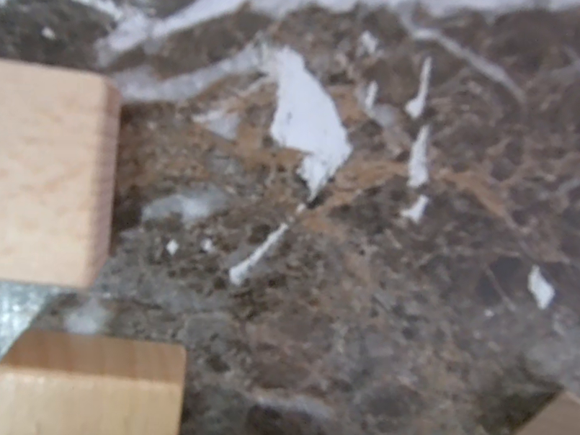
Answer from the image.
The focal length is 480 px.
**Depth of the spot at pixel column 550, row 87 from the viewer (cm)?**
9.1 cm

**Quick one: depth of the spot at pixel column 531, row 414 (cm)?**
10.5 cm

**Based on this photo, what's the distance between the spot at pixel column 51, row 309 and the spot at pixel column 257, row 361 (cm)?**
3.9 cm

**please estimate depth for the spot at pixel column 114, row 118
Answer in cm.**
7.3 cm

**Work out how far the spot at pixel column 51, row 309 is from the camera's viewpoint. Answer in cm.**
8.3 cm

